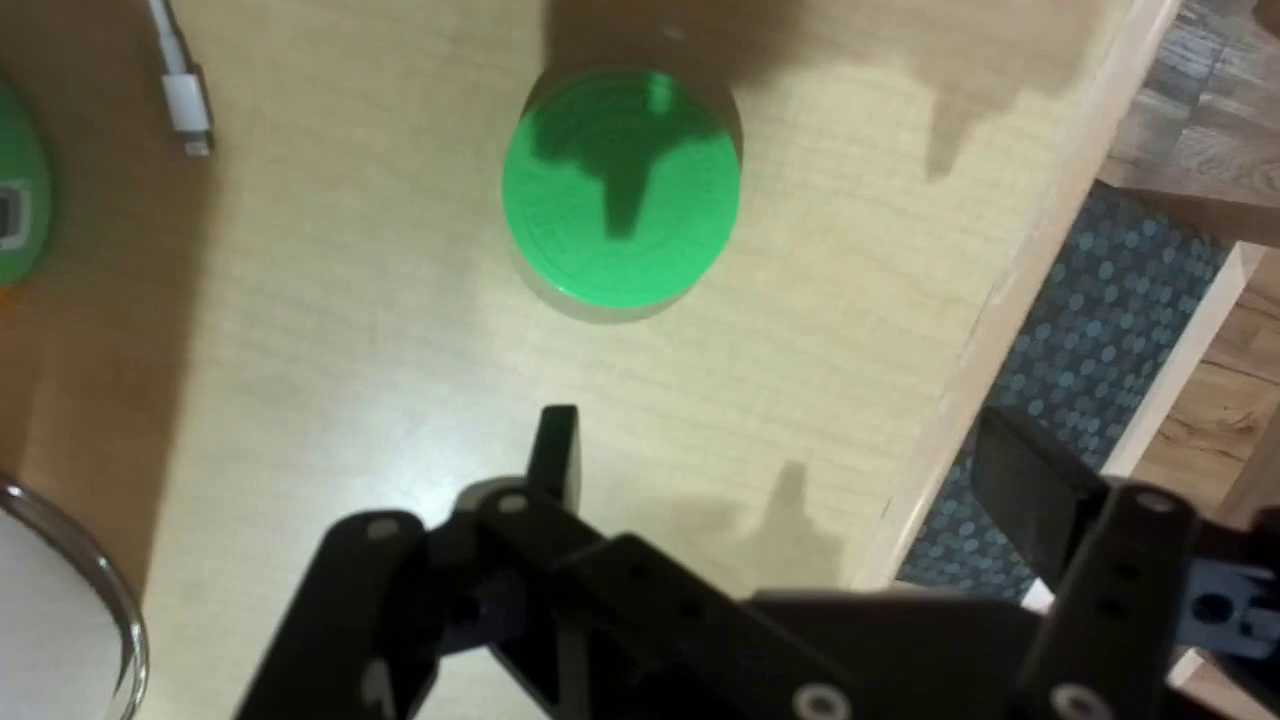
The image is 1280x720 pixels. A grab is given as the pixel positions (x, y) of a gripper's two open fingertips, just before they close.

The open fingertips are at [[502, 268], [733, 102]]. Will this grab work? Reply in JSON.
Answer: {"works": true}

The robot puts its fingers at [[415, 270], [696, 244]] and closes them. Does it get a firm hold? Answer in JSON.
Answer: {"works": false, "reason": "finger_hits_object"}

